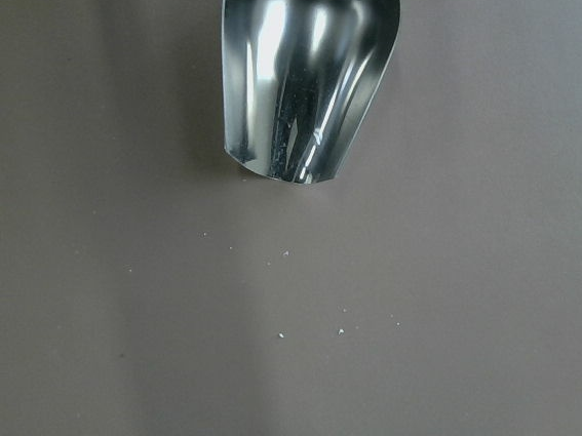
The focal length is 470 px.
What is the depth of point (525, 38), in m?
0.29
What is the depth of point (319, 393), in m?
0.31
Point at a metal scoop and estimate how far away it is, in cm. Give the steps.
Location: (311, 9)
Edges: (223, 63), (386, 63)
Size in pixels = 386 - 223 = 163 px
Physical size ~ 9.3 cm
Depth = focal length * physical size / size in pixels = 470 * 9.3 / 163 = 26.8 cm
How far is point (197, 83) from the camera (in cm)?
29.5
